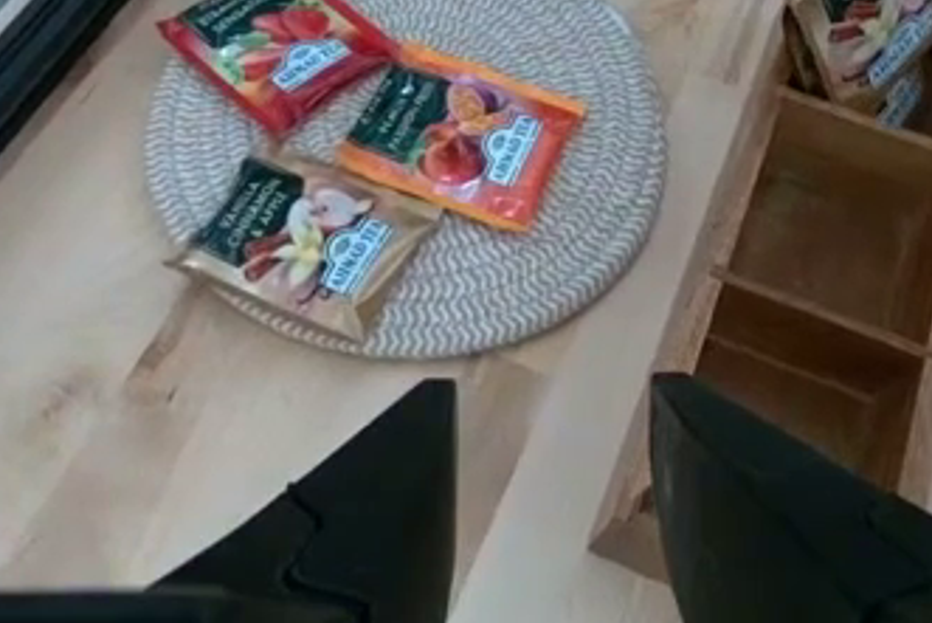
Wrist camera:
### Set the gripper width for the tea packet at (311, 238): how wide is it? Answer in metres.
0.069 metres.

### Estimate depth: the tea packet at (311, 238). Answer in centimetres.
31.7 centimetres.

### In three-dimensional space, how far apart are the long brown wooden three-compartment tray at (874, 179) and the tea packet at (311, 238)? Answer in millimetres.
201 millimetres.

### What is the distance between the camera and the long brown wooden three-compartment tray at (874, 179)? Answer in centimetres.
32.6 centimetres.

